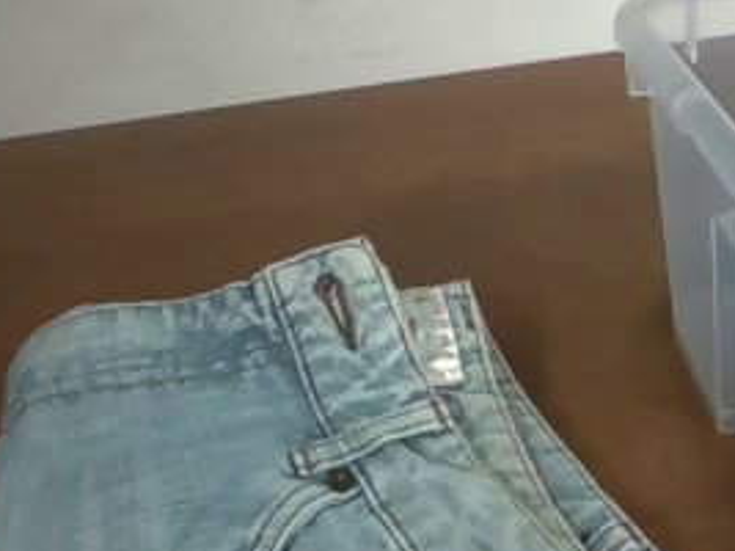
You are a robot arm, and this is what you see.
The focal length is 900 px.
camera range to the point at (x=582, y=367) ... 354 mm
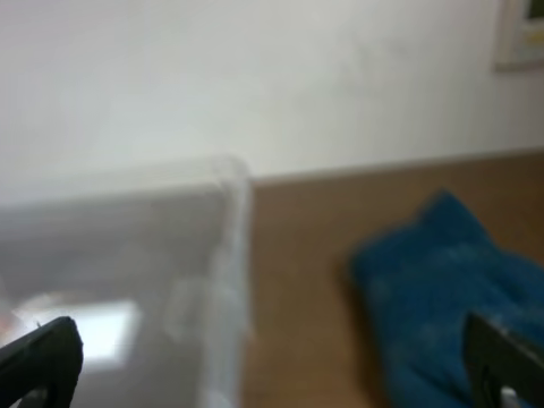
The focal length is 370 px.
camera range to the point at (x=175, y=256) ... 446 mm
